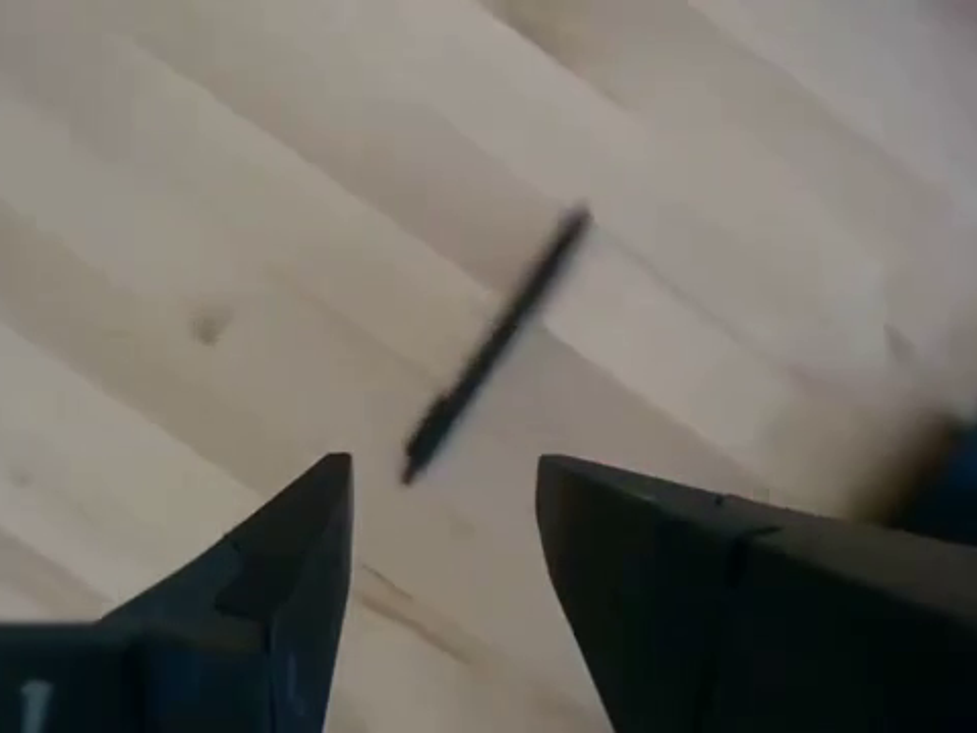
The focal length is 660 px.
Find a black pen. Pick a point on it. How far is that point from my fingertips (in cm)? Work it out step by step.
Where the fingertips would meet: at (460, 477), depth ~ 10.9 cm
Black pen: at (497, 347), depth ~ 29.9 cm
Forward = object depth - fingertip depth = 29.9 - 10.9 = 19.0 cm
Right of the fingertips ~ 3.5 cm
Down from the fingertips ~ -2.6 cm
Straight-line distance = sqrt(forward**2 + right**2 + down**2) = sqrt(19.0**2 + 3.5**2 + (-2.6)**2) = 19.5 cm
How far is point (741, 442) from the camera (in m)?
0.29
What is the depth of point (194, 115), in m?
0.29
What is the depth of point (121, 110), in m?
0.30
